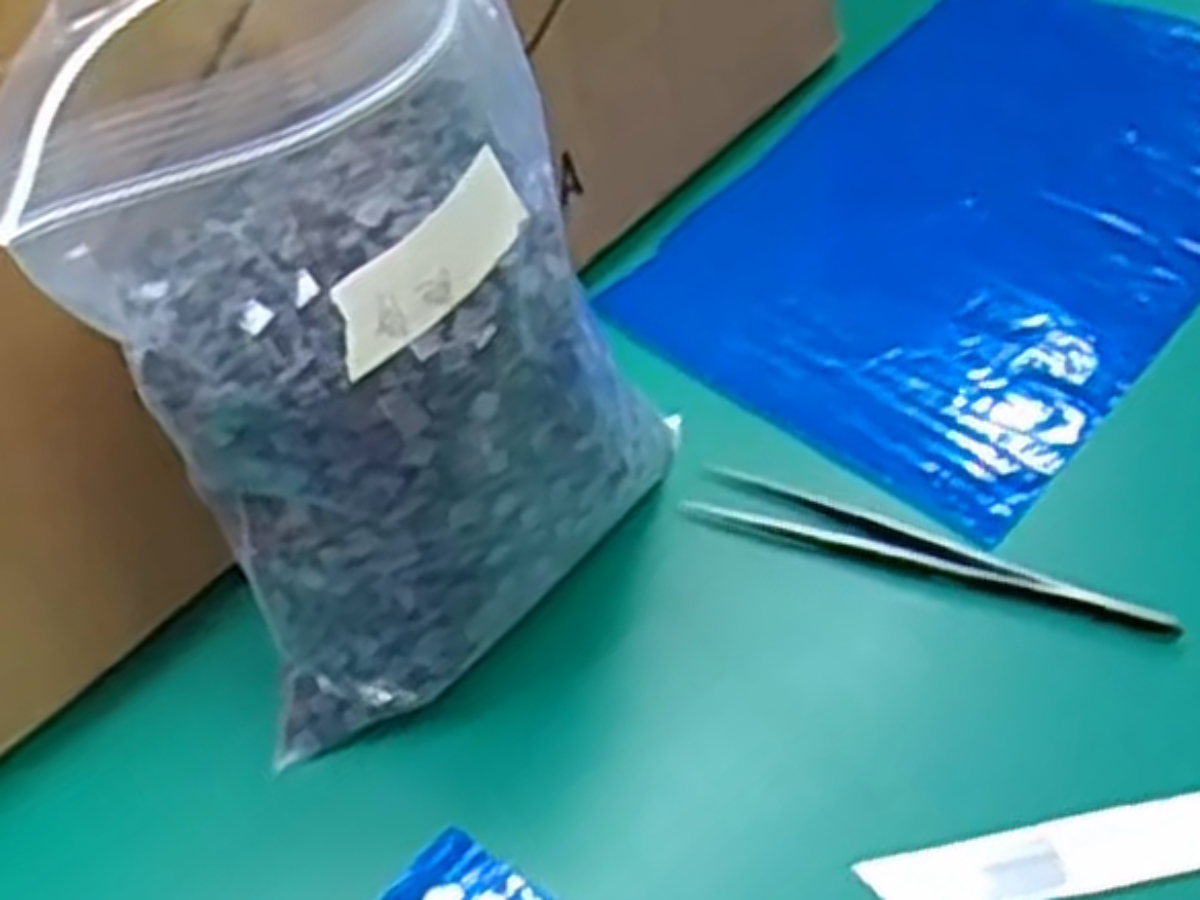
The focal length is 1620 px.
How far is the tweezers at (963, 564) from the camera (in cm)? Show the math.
Opposite edges: (687, 503), (1173, 637)
Physical size across the line of sight: about 13.5 cm
Size in pixels = sqrt((1173 - 687)^2 + (637 - 503)^2) = 504 px
Depth = focal length * physical size / size in pixels = 1620 * 13.5 / 504 = 43.4 cm
